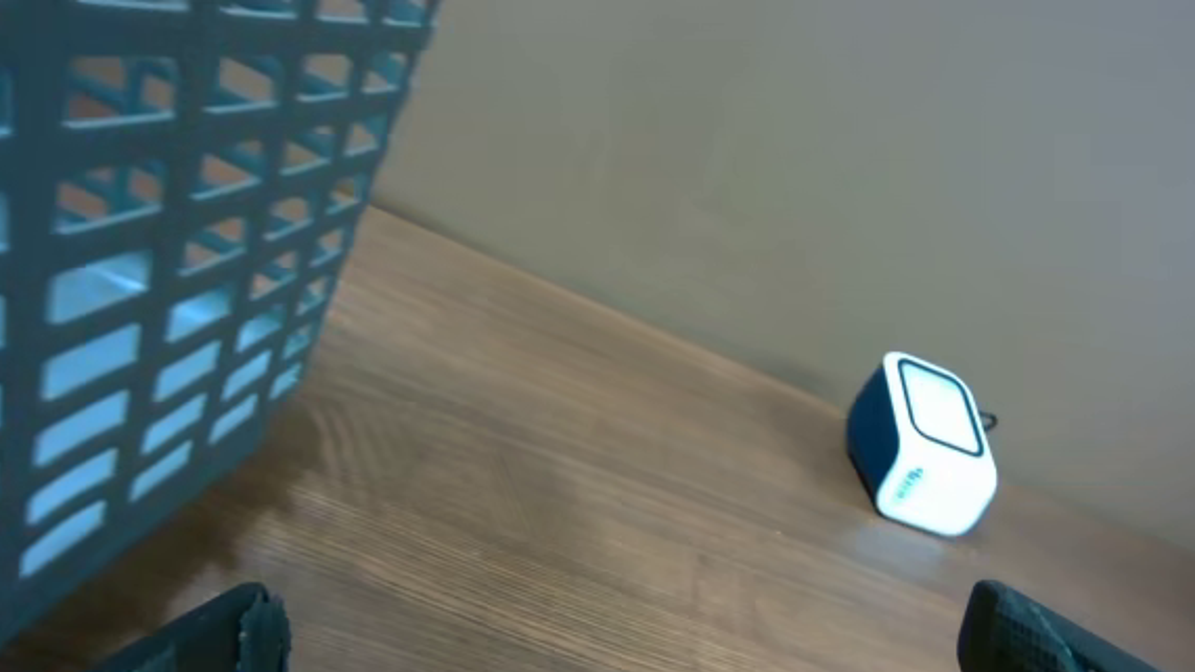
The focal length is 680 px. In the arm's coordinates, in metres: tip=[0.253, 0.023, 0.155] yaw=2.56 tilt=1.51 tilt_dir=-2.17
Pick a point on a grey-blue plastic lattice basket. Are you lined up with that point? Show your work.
Grey-blue plastic lattice basket: pixel (172, 124)
Going straight down, the gripper lands: below the image
Error right in the image: about -0.110 m
Error up in the image: about 0.088 m
Image right, in the arm's axes = (cos(yaw), sin(yaw)) = (cos(2.56), sin(2.56)) = (-0.836, 0.549)
Image up, in the arm's axes = (-sin(yaw), cos(yaw)) = (-0.549, -0.836)
Move = error right * image right + error up * image up = -0.110 * (-0.836, 0.549) + 0.088 * (-0.549, -0.836) = (0.044, -0.134) m
New position = tip + move = (0.253, 0.023) + (0.044, -0.134) = (0.297, -0.111) m
Distance to move = sqrt(0.044^2 + (-0.134)^2) = 0.141 m
Lined up (within 0.02 m)? 0.141 >= 0.02, so no
